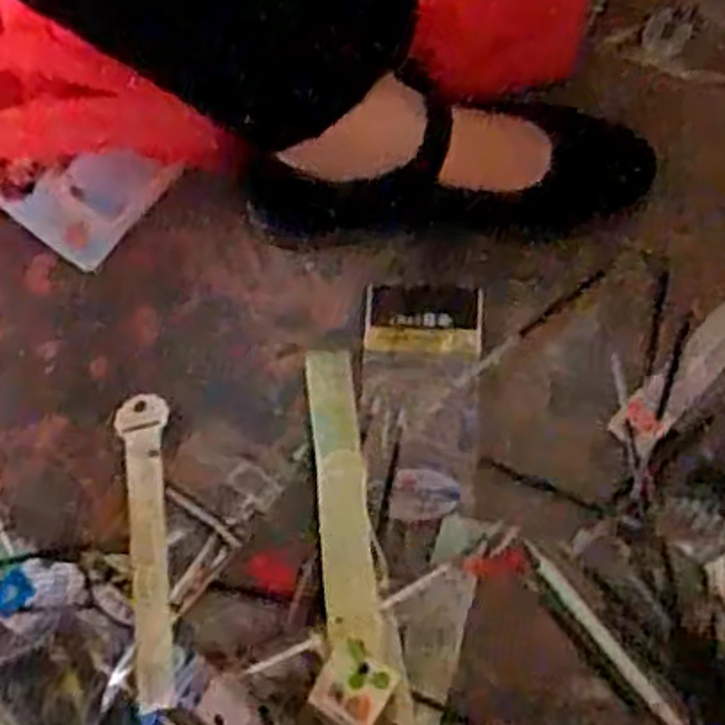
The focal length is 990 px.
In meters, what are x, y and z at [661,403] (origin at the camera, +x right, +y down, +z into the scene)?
(0.165, 0.023, 0.539)

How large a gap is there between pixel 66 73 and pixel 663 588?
428mm

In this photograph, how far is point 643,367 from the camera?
0.548 m

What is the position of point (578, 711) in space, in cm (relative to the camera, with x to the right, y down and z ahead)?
(10.3, 16.6, 46.9)

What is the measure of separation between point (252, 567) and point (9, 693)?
0.420 ft

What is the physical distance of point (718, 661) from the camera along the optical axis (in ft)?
1.538

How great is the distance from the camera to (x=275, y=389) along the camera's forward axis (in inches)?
21.83

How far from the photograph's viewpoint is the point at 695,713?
460 mm

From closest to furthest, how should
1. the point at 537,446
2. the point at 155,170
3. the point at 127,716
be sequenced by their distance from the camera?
the point at 127,716 < the point at 537,446 < the point at 155,170

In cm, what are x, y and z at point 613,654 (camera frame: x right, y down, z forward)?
(12.4, 14.3, 48.3)

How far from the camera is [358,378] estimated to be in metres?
0.550

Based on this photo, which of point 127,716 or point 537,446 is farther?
point 537,446

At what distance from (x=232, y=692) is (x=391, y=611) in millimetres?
82

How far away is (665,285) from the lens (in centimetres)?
56.0

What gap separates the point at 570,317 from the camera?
55.9 cm

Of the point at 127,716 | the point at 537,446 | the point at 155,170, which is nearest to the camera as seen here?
the point at 127,716

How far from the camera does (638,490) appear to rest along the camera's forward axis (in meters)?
0.516

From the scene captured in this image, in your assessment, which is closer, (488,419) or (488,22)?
(488,419)

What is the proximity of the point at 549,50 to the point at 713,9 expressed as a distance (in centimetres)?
13.1

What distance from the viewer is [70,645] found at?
49.7cm

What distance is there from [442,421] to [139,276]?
0.656 ft

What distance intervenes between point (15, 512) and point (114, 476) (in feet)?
0.180

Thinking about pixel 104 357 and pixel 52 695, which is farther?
pixel 104 357
